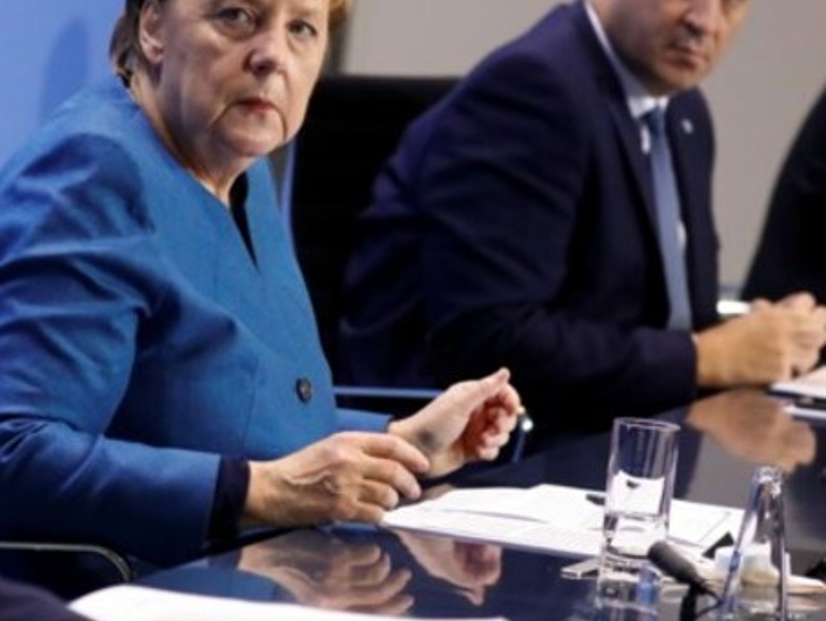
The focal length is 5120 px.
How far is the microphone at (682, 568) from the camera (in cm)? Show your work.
Edges: (651, 545), (715, 596)
Physical size parallel to the image plane ~ 8.4 cm
Size in the image = sqrt((715 - 651)**2 + (596 - 545)**2) = 82 px
Depth = focal length * physical size / size in the image = 5120 * 8.4 / 82 = 524.5 cm
